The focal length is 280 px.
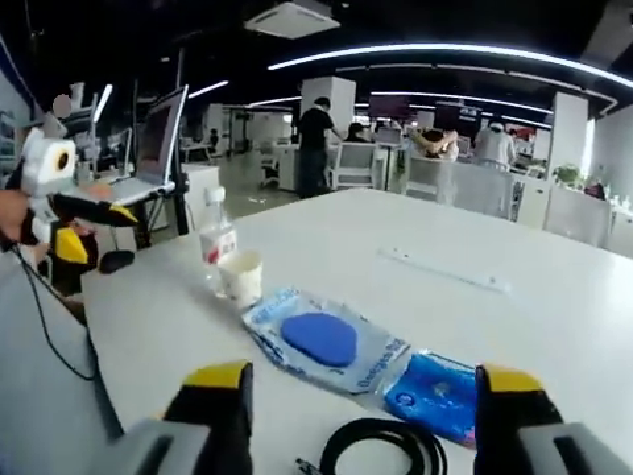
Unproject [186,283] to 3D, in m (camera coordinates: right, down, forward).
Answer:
(-0.249, 0.083, 0.480)

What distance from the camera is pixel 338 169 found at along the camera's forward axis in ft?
9.946

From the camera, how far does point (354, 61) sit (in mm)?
4909

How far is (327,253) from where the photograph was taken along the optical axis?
0.600 meters

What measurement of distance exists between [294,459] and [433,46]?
4652 millimetres

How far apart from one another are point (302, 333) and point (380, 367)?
0.371 feet

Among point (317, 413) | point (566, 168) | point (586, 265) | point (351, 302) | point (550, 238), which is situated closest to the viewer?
point (317, 413)

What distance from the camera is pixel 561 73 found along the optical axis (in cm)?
267.1

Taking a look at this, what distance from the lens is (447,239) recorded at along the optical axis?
2.246ft

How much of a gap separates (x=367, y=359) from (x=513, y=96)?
20.036 ft

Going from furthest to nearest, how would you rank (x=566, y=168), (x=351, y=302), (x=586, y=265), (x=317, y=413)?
(x=566, y=168), (x=586, y=265), (x=351, y=302), (x=317, y=413)

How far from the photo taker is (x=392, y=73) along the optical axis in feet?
16.851

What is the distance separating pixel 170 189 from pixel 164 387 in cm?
48.7

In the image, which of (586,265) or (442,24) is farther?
(442,24)

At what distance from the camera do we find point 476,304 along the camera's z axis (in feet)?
1.332

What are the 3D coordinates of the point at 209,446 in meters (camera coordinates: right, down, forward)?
(-0.032, 0.055, 0.055)

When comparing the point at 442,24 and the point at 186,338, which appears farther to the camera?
the point at 442,24

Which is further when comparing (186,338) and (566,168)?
(566,168)

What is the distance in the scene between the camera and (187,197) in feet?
6.480

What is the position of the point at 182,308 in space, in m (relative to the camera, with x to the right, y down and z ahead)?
(-0.224, 0.112, 0.408)

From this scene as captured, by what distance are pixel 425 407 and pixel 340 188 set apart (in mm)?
2965

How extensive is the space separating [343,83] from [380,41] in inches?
81.41

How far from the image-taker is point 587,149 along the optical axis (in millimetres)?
3019
